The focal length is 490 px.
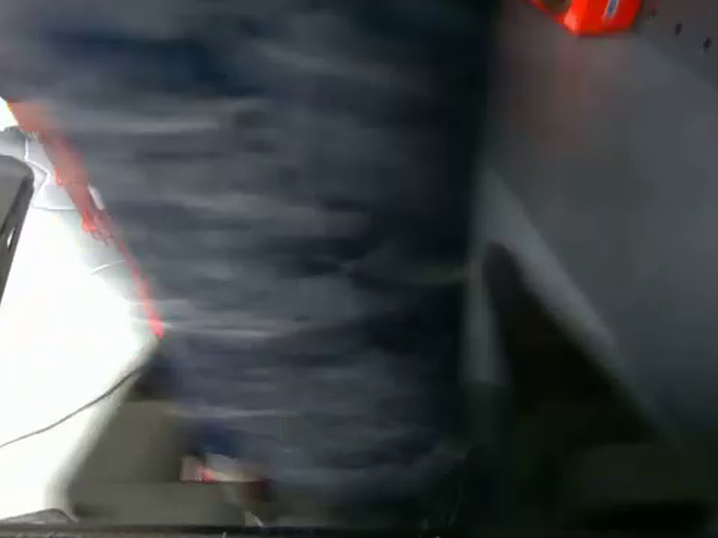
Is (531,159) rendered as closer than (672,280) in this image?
No

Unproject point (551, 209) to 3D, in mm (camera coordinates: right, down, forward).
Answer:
(96, -30, 257)

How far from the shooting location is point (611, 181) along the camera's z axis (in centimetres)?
27.0

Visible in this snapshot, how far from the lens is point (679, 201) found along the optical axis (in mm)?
258

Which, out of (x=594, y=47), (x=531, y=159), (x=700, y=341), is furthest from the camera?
(x=594, y=47)

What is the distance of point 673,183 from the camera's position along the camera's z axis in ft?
0.877

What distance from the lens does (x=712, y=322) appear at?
20.7 centimetres

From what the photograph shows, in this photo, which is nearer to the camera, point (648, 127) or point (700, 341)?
point (700, 341)

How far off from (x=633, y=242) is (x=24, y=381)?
44.2 cm

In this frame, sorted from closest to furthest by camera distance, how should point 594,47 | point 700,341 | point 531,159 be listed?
point 700,341 < point 531,159 < point 594,47

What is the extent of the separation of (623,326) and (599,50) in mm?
234

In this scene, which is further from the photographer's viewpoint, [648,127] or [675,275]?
[648,127]

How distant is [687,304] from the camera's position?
0.214 meters

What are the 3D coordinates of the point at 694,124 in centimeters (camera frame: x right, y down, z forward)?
(19.0, -8.2, 29.4)

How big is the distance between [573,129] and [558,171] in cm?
4.4

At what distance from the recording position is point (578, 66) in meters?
0.348

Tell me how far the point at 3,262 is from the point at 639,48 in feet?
1.714

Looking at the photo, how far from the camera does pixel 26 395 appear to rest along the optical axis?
379 millimetres

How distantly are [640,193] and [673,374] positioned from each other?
0.356ft

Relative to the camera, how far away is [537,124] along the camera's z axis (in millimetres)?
310

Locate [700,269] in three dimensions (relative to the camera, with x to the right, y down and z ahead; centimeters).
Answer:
(14.8, 0.0, 22.6)

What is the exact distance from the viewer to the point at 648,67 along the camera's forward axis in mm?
325

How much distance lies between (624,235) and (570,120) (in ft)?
0.336
